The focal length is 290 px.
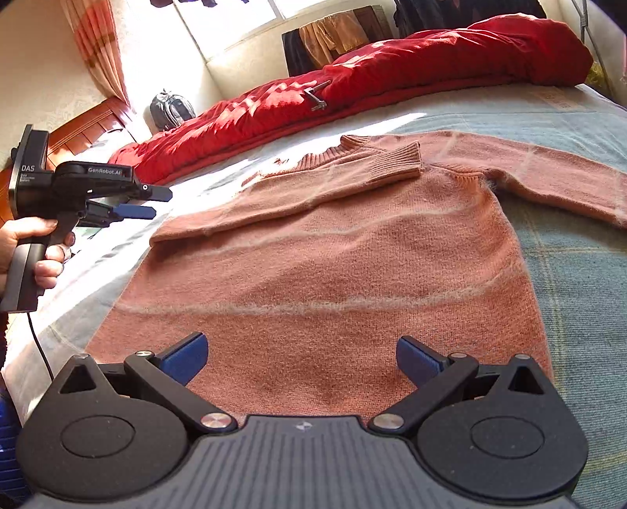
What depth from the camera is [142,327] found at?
295 millimetres

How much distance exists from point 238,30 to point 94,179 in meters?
2.525

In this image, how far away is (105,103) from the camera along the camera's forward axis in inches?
47.19

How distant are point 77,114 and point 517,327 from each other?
185.1 cm

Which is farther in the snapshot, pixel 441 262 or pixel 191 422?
pixel 441 262

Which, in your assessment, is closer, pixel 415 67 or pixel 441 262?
pixel 441 262

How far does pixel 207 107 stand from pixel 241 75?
16.59 inches

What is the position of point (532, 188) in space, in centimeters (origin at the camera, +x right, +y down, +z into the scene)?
(19.9, -7.0, 18.9)

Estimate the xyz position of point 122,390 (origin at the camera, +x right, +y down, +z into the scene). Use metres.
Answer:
(-0.056, 0.038, 0.073)

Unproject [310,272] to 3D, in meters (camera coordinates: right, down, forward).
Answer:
(0.006, 0.003, 0.235)

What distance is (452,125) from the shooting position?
36.8 centimetres

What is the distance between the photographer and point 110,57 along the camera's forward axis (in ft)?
3.517

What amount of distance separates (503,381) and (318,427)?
5.5 cm

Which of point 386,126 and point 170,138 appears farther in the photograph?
point 170,138

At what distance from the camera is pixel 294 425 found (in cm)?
5.6

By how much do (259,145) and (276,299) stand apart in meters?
0.610

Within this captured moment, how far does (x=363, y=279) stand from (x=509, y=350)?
0.114 metres

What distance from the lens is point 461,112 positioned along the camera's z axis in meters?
0.398

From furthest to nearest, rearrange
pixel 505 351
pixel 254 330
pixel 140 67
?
pixel 140 67 → pixel 254 330 → pixel 505 351

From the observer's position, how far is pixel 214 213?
43.2 cm

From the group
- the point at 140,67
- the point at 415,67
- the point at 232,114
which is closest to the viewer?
the point at 415,67

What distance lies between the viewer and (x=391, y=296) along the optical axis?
7.39 inches

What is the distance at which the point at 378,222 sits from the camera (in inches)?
9.54
